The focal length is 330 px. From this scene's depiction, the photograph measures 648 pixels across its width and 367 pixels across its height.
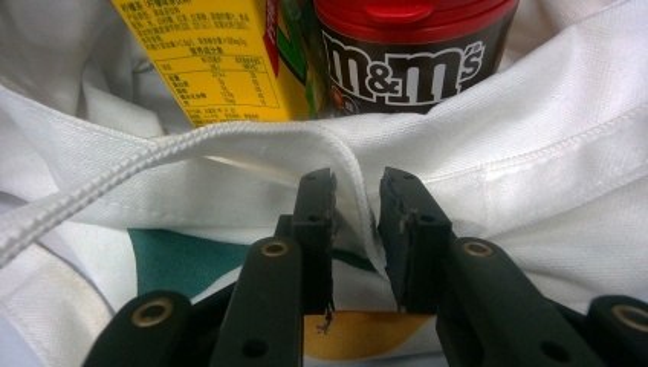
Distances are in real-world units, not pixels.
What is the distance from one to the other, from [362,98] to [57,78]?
0.141m

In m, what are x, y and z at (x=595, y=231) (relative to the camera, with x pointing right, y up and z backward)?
(0.079, -0.014, -0.096)

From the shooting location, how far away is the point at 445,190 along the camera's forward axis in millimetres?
93

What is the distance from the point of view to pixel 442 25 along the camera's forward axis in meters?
0.087

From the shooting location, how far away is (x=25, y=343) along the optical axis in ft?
0.388

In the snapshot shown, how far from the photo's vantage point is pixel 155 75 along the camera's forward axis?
0.680ft

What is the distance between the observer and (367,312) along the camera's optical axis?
95mm

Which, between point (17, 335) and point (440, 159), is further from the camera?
point (17, 335)

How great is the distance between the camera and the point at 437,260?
0.232 ft

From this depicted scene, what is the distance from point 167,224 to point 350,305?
7.2cm

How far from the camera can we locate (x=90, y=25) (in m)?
0.164

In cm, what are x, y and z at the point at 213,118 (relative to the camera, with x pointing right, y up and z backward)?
(-4.0, 2.3, -12.1)

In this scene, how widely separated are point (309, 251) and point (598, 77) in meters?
0.098

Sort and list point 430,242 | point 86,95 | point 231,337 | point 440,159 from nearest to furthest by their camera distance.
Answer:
point 231,337 → point 430,242 → point 440,159 → point 86,95

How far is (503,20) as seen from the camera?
9.4cm

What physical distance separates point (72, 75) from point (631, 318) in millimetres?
207

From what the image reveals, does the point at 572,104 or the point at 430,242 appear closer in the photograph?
the point at 430,242

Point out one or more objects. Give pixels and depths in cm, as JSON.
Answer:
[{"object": "candy tub", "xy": [413, 52], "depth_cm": 9.4}, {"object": "white tote bag", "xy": [535, 153], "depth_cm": 9.8}]
